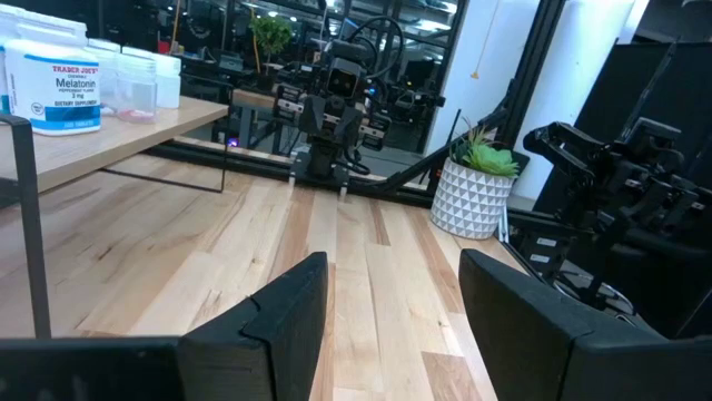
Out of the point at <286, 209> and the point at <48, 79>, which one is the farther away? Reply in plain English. Of the two, the point at <286, 209> and the point at <48, 79>, the farther is the point at <286, 209>.
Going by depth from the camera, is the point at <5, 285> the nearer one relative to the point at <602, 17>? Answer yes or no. Yes
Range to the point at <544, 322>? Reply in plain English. The point at <544, 322> lies at roughly 6.4 centimetres from the camera.
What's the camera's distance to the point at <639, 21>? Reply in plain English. The distance between the camera and the point at <639, 21> comes out to 237.1 centimetres.
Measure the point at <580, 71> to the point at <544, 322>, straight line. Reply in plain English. Going straight from the point at <580, 71> to the point at <544, 322> covers 324.0 centimetres.
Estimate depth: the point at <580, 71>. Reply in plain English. The range from the camera to the point at <580, 71> is 267.9 centimetres.
